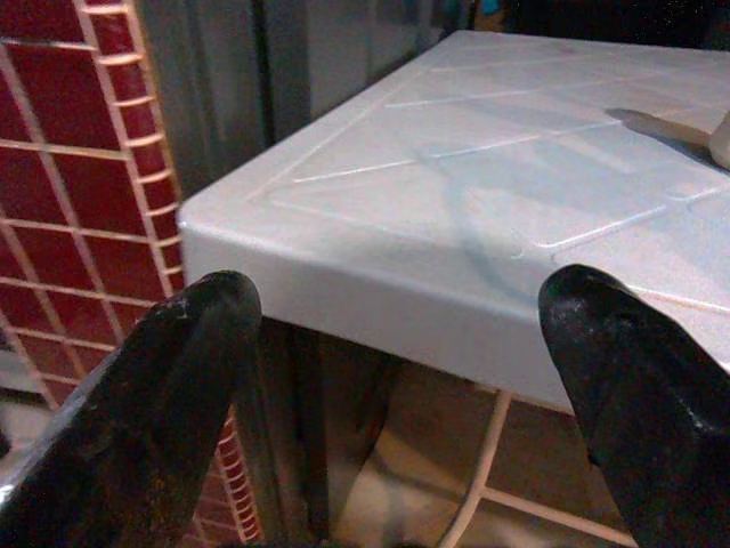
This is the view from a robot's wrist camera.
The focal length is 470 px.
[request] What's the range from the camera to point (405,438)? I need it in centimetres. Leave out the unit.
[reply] 96.2
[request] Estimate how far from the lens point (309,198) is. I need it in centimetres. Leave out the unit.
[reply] 24.1
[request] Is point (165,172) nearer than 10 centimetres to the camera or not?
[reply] Nope.
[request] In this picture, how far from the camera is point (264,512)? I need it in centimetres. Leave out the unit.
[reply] 51.3
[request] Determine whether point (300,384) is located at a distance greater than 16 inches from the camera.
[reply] Yep.
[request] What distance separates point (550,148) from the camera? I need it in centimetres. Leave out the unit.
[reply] 32.6
